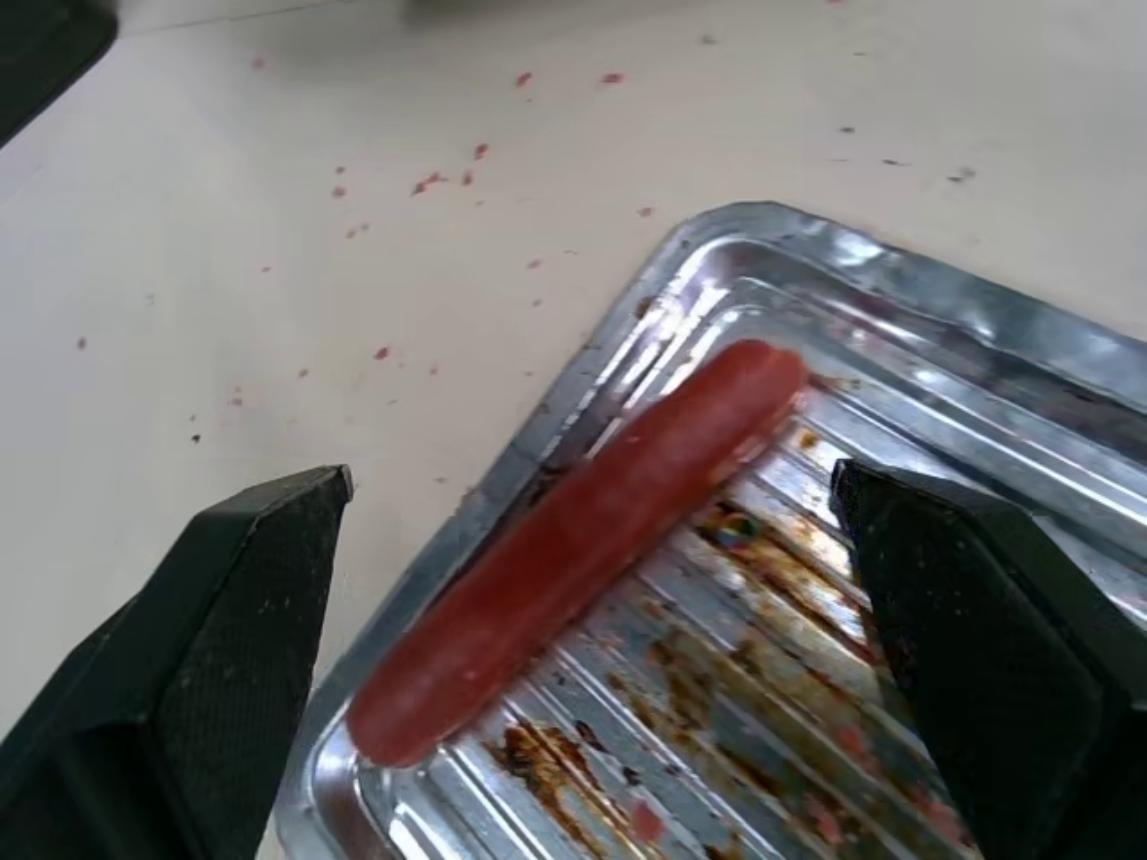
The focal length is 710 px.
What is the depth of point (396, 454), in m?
0.167
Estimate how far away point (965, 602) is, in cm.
7.1
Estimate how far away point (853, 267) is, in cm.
13.3
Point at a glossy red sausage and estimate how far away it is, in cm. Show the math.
Location: (592, 538)
Edges: (354, 751), (788, 349)
Size in pixels = sqrt((788 - 354)^2 + (751 - 349)^2) = 592 px
Real size ≈ 10.3 cm
Depth = focal length * real size / size in pixels = 710 * 10.3 / 592 = 12.4 cm
